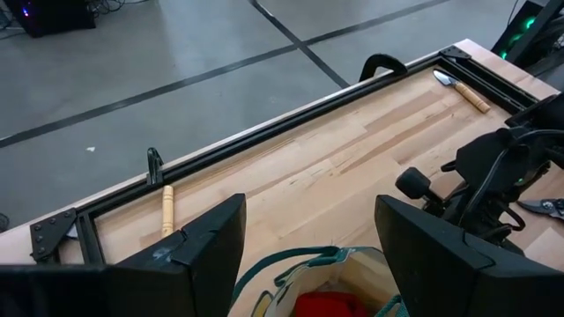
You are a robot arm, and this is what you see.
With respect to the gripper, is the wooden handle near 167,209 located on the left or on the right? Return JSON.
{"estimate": "left"}

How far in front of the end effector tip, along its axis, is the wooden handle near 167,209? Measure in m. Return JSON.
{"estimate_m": 0.306}

